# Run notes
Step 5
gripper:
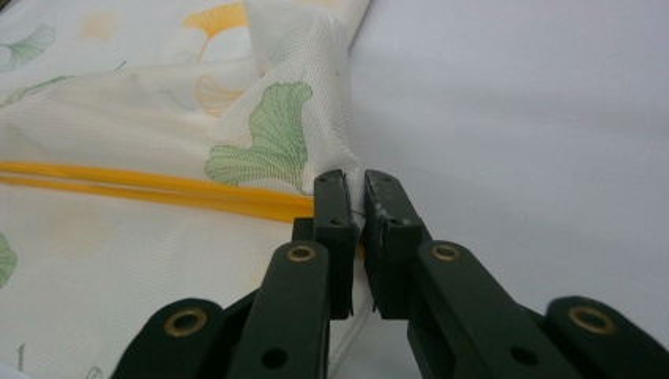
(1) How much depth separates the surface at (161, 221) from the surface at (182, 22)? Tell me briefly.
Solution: The surface at (182, 22) sits 3.1 inches further back.
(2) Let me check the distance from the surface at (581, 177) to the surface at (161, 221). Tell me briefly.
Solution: They're about 7.3 inches apart.
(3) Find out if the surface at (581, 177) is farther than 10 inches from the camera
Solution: No.
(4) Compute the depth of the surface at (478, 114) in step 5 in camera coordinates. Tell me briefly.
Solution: About 5.9 inches.
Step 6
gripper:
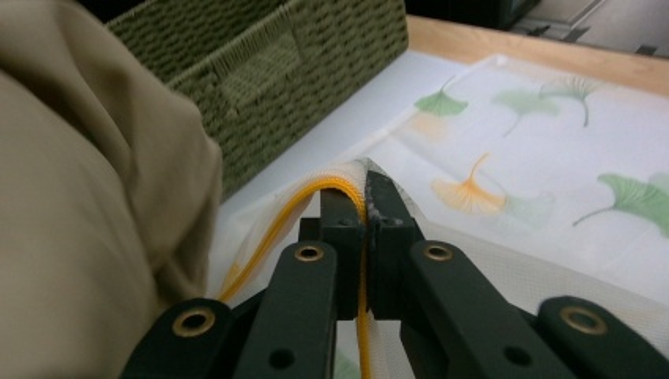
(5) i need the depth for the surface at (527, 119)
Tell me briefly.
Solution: It's roughly 11.6 inches from the lens.
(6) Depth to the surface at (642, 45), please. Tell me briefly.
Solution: It's roughly 46.1 inches from the lens.
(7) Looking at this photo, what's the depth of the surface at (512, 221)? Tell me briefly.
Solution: The surface at (512, 221) sits about 9.4 inches away.
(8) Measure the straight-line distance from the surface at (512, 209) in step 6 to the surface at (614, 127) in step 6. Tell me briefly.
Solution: Looks like 4.4 inches.
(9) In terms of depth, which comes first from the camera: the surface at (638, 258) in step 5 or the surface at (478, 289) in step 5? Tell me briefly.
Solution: The surface at (478, 289) in step 5 is closer to the camera.
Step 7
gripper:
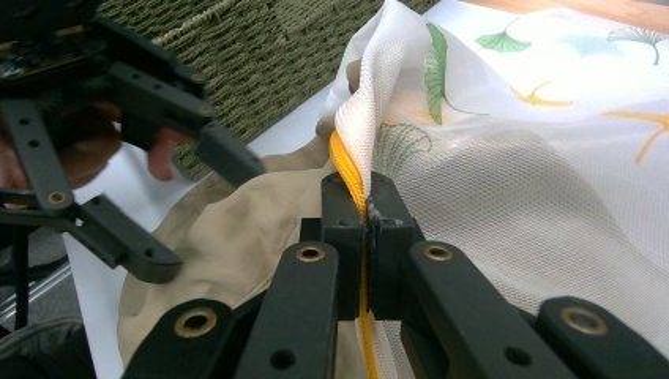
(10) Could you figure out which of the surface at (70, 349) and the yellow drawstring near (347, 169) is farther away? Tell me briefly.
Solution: The surface at (70, 349) is the farther one.
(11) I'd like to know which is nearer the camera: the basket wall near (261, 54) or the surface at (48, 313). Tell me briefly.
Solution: I'd say the basket wall near (261, 54).
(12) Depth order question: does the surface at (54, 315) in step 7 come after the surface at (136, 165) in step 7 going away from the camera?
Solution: Yes.
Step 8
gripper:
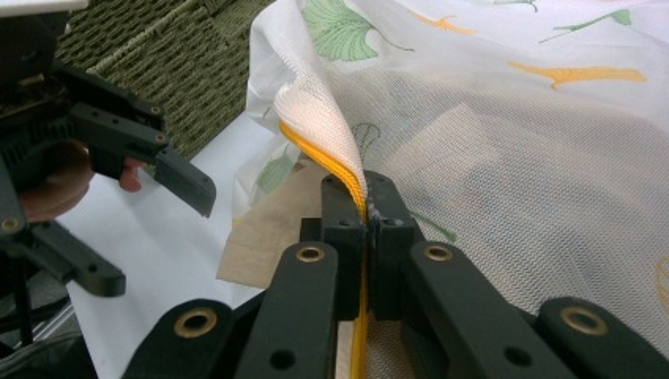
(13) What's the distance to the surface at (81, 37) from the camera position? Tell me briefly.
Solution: Somewhere near 17.9 inches.
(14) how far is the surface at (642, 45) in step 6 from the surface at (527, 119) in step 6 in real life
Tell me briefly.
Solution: 52.2 inches
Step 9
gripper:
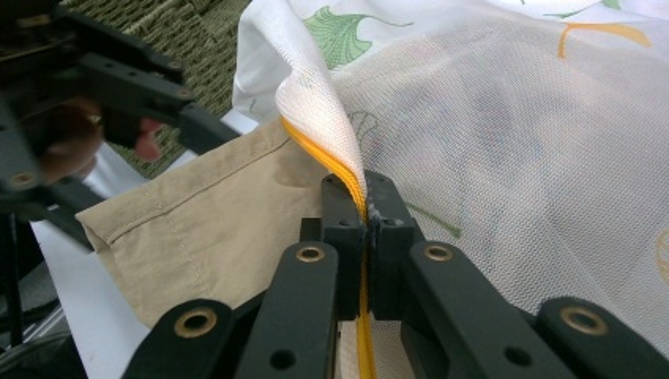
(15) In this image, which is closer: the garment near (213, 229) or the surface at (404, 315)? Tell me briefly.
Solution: The surface at (404, 315) is closer.
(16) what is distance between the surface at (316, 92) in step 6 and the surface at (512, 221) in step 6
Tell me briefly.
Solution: The distance is about 8.6 inches.
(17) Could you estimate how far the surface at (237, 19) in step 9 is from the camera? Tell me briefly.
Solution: It's 14.0 inches away.
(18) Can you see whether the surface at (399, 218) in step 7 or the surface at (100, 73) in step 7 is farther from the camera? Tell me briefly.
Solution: It's the surface at (100, 73) in step 7.
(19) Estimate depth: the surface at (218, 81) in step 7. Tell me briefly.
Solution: Roughly 11.3 inches from the viewpoint.
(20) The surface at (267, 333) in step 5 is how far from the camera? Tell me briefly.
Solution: 2.0 inches.
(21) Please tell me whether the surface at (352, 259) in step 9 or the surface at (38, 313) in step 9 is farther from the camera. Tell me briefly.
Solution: The more distant is the surface at (38, 313) in step 9.
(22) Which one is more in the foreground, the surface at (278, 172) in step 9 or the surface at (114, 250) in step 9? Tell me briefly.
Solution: The surface at (114, 250) in step 9, it seems.
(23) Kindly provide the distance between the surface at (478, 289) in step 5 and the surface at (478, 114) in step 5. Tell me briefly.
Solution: 4.3 inches
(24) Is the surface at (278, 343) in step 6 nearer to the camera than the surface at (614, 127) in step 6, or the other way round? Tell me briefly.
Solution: Closer: the surface at (278, 343) in step 6
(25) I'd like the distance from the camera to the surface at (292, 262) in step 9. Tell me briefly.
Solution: Close to 2.7 inches.
